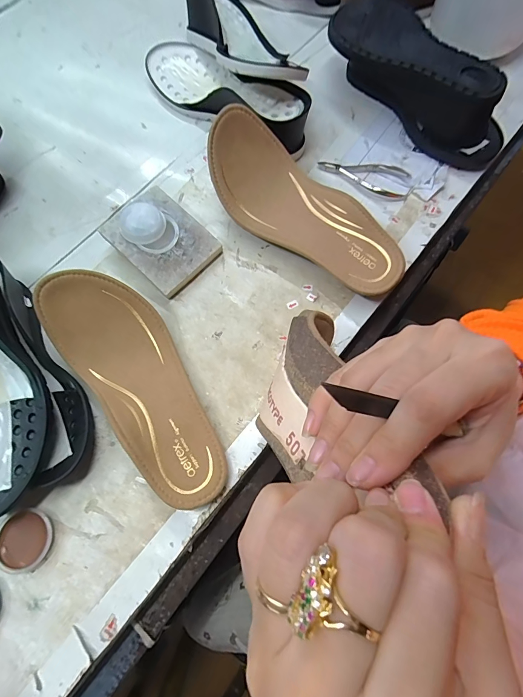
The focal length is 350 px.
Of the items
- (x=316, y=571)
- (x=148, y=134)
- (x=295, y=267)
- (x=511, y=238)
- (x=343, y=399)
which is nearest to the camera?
(x=316, y=571)

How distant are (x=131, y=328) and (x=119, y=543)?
18.0 centimetres

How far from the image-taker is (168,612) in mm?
291

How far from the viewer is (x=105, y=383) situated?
12.18 inches

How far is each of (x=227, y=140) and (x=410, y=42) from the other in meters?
0.22

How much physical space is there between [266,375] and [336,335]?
77 millimetres

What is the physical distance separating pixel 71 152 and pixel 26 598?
462 millimetres

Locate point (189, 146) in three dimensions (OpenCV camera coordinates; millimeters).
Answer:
(-86, -243, 420)

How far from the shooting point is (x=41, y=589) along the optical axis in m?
0.27

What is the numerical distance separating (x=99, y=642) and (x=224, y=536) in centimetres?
11.3

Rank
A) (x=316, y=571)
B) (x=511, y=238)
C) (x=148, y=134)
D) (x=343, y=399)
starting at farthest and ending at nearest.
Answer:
1. (x=511, y=238)
2. (x=148, y=134)
3. (x=343, y=399)
4. (x=316, y=571)

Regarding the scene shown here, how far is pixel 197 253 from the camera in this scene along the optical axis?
1.160 ft

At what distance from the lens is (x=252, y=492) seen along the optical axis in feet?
1.05

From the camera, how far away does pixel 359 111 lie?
43.8 centimetres

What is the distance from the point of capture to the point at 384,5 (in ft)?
1.24

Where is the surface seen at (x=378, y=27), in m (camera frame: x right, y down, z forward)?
(0.122, -0.336, 0.364)

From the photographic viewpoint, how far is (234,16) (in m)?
0.42

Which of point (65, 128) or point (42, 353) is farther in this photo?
point (65, 128)

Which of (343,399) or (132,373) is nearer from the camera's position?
(343,399)

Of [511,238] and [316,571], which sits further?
[511,238]

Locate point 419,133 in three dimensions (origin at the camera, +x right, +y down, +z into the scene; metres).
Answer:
(0.181, -0.246, 0.399)

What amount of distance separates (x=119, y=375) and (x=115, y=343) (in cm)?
3.0

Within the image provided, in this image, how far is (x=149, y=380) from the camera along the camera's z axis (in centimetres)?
31.2
